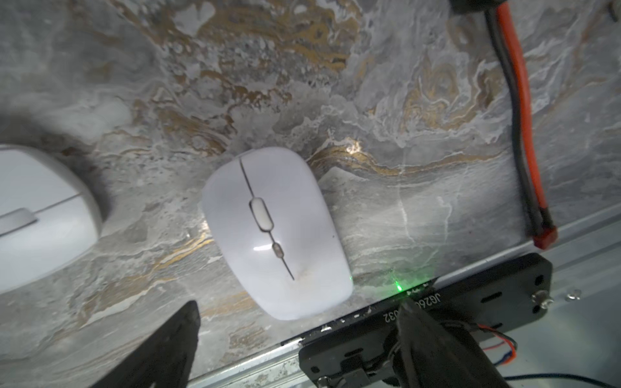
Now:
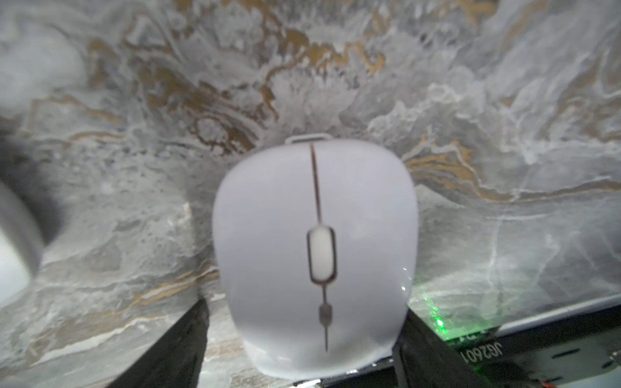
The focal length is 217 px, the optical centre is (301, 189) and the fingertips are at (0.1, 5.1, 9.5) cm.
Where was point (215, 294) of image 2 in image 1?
[210, 257]
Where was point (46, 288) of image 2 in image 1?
[98, 257]
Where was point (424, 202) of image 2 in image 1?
[341, 178]
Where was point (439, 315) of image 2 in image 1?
[381, 269]
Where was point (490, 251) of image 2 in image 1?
[401, 212]
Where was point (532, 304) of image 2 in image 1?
[453, 256]
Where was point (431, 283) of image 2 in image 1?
[366, 241]
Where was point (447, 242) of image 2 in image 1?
[366, 206]
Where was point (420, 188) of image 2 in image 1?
[335, 168]
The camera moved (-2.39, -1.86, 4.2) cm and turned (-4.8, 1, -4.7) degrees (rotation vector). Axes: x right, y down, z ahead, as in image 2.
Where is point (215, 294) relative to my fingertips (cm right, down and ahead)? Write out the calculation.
Same point in image 1: (210, 257)
Lens distortion: small
Corrected for the turn = (210, 257) rotated by (4.8, -1, 4.7) degrees = (203, 230)
Parallax in y = 230 - 294 = -64 px
Pixels from centre = 230 - 189 = 41 px
Depth = (focal length * move down - pixels from centre * move ahead) / parallax = (217 * (-1.86) - 41 * 4.2) / (-64) = (-403.62 - 172.2) / (-64) = -575.82 / (-64) = 9.0 cm
Right of the camera: about -3.5 cm
Down from the camera: about 4.1 cm
From the fingertips = (right, down, depth) - fingertips = (-3.5, 4.1, 9.0) - (0.1, 5.1, 9.5) = (-3.6, -1.0, -0.5) cm
Would closing now pinch that exact spot? maybe
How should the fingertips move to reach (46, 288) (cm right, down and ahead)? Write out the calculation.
Same point in image 1: (98, 257)
Lens distortion: small
Corrected for the turn = (98, 257) rotated by (4.8, -1, 4.7) degrees = (91, 222)
Parallax in y = 222 - 288 = -66 px
Pixels from centre = 222 - 189 = 33 px
Depth = (focal length * move down - pixels from centre * move ahead) / parallax = (217 * (-1.86) - 33 * 4.2) / (-66) = (-403.62 - 138.6) / (-66) = -542.22 / (-66) = 8.2 cm
Right of the camera: about -9.7 cm
Down from the camera: about 3.5 cm
From the fingertips = (right, down, depth) - fingertips = (-9.7, 3.5, 8.2) - (0.1, 5.1, 9.5) = (-9.8, -1.6, -1.3) cm
Would closing now pinch that exact spot? no
